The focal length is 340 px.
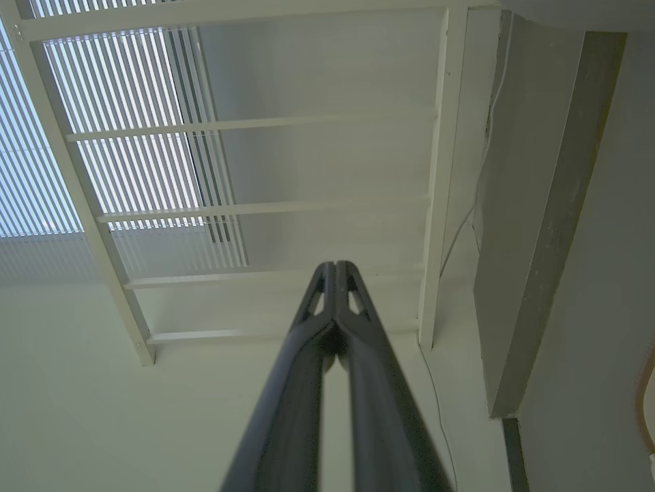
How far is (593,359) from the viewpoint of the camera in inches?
24.74

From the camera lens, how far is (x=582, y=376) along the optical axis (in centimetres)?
66.1

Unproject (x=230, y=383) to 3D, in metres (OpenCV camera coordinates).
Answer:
(-0.282, 0.400, 0.969)

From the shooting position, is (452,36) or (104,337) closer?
(452,36)

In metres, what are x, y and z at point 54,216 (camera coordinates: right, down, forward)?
(-0.897, -0.098, 1.069)

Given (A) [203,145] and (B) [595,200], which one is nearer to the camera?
(B) [595,200]

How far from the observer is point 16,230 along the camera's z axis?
1.096 m

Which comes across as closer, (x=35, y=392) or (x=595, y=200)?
(x=595, y=200)

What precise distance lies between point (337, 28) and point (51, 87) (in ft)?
2.162

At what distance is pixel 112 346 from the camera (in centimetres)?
102.5

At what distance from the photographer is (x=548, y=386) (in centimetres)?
77.5

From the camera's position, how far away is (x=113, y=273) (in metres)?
0.850

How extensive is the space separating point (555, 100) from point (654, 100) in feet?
0.479

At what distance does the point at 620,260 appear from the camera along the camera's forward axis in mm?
553

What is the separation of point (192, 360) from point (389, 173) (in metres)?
0.815

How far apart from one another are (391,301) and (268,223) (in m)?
0.447

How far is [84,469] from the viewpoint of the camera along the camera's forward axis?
2.938 feet

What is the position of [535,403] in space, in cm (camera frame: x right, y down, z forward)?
(52.3, 39.6, 83.0)

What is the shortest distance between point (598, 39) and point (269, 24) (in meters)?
0.689

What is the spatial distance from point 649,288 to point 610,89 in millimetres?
325

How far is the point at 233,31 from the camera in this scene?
2.706 feet
